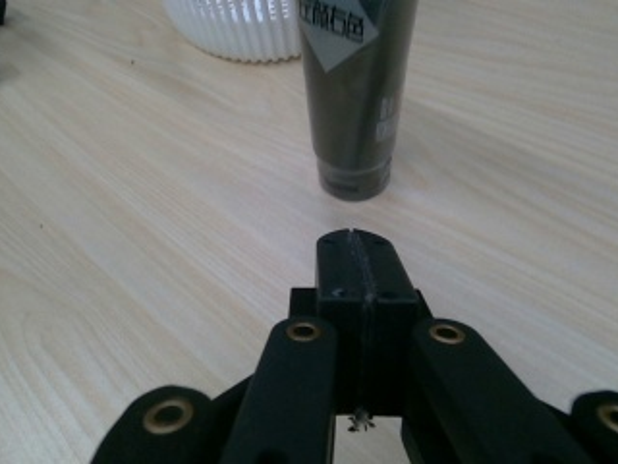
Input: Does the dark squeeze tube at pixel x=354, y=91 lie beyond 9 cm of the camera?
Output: yes
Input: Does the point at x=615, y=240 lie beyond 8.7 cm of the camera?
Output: yes
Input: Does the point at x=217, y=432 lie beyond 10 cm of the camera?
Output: no
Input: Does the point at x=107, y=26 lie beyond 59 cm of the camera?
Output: no
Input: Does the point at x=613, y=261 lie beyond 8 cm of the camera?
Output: yes
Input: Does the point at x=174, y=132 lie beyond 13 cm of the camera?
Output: yes
